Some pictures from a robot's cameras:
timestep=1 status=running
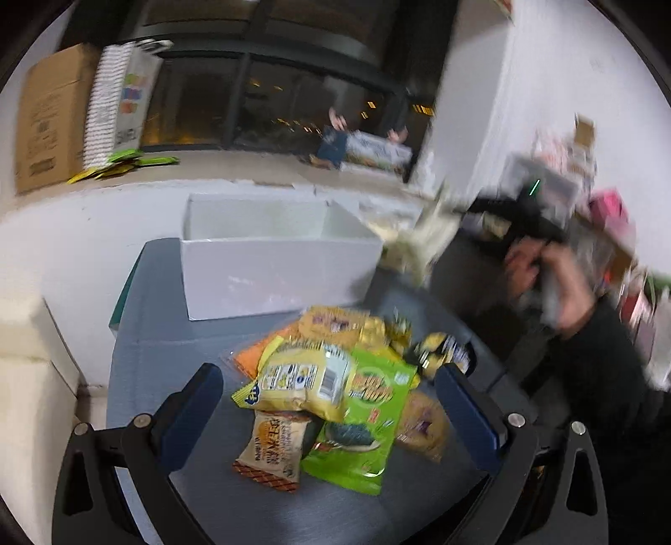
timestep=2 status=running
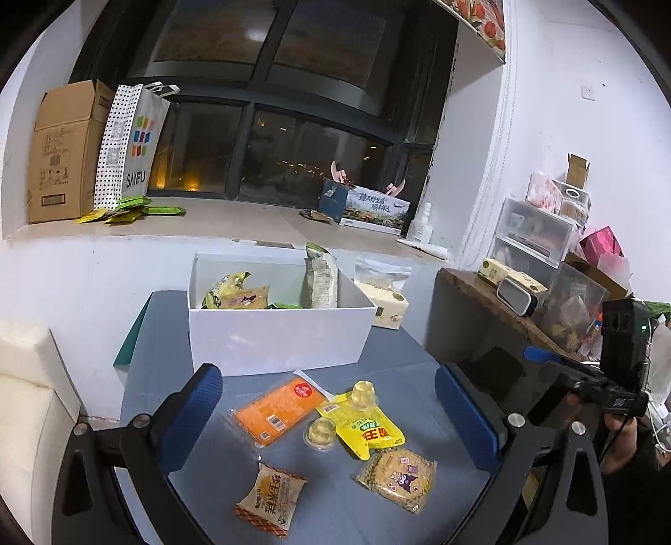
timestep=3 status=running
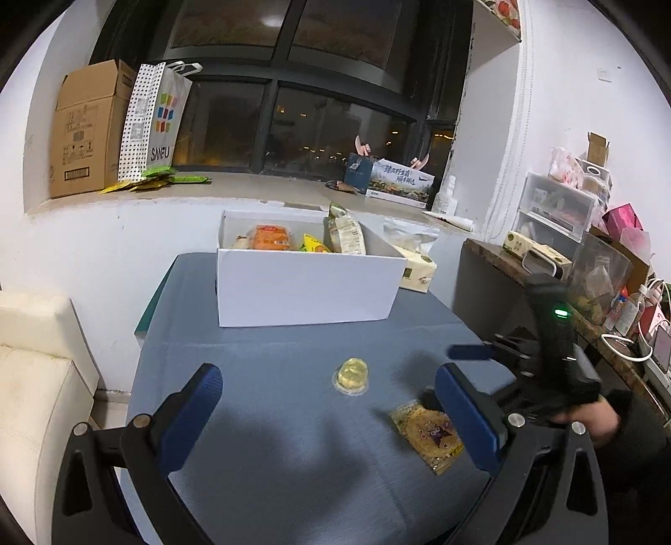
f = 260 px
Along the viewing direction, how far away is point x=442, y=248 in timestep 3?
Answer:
Approx. 77.2 centimeters.
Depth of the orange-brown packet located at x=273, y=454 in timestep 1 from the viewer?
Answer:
Approx. 19.3 centimeters.
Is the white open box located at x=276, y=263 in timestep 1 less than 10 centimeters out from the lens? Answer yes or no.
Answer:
No.
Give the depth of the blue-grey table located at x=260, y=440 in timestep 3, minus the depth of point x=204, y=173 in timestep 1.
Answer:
-27.4 centimeters.
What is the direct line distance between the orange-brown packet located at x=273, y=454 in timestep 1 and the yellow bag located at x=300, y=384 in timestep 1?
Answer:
Approx. 7.4 centimeters.
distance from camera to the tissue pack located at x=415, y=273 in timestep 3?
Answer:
Approx. 55.6 centimeters.
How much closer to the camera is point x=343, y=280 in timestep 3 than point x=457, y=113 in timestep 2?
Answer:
40.4 centimeters.
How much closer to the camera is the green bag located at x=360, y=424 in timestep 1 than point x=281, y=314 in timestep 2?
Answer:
10.9 centimeters.
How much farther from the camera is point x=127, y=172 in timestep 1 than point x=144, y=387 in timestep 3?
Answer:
21.2 centimeters.
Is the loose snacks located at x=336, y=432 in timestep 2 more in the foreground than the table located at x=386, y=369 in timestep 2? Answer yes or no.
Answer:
Yes.
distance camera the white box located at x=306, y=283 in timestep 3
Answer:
Approx. 35.4 centimeters.
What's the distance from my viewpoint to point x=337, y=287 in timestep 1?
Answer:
Approx. 39.6 centimeters.
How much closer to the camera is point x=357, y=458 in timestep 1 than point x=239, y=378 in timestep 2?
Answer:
15.2 centimeters.
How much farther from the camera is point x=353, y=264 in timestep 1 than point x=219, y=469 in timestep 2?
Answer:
16.3 centimeters.
